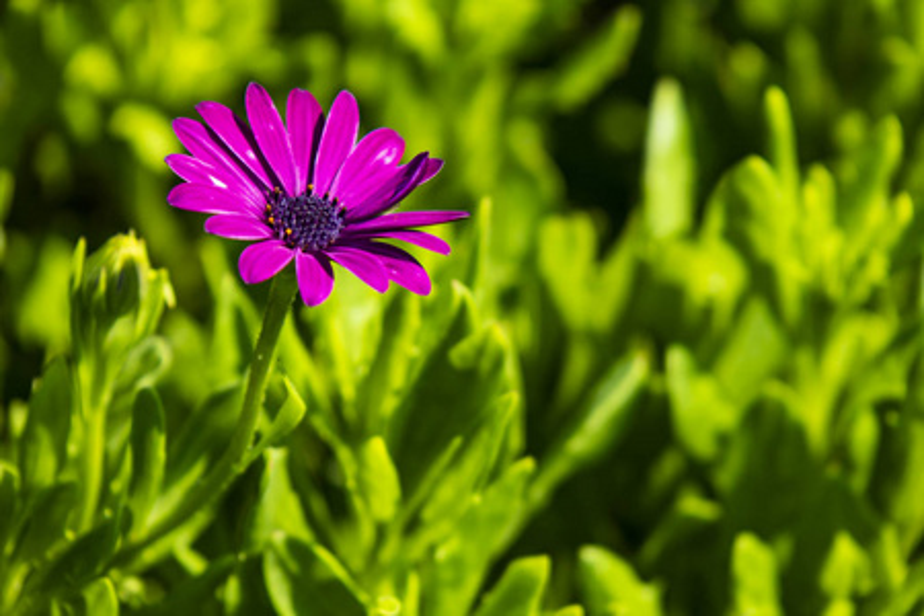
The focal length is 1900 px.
Q1. Looking at this photo, what's the depth of the magenta petal at [405, 220]?
A1. From the viewpoint of this photo, the magenta petal at [405, 220] is 347 mm away.

Q2. What depth would a depth sensor at the camera report for the green stem at [243, 426]?
A2. The scene depth at the green stem at [243, 426] is 350 mm.

Q3. Say how far the magenta petal at [405, 220] is from the green leaf at [450, 391].
A3. The Euclidean distance from the magenta petal at [405, 220] to the green leaf at [450, 391] measures 56 mm.

Q4. I need to know: is pixel [715, 276] nearer the camera than the purple flower is? Return a boolean.
A4. false

Q5. Which would the camera see as farther away: pixel [906, 37] or pixel [52, 514]?
A5. Out of pixel [906, 37] and pixel [52, 514], the one further from the camera is pixel [906, 37].

Q6. Find the distance between the flower disc florets at [304, 220] and the purple flower at [306, 191].
A6. Measured in 3D, the distance from the flower disc florets at [304, 220] to the purple flower at [306, 191] is 15 mm.

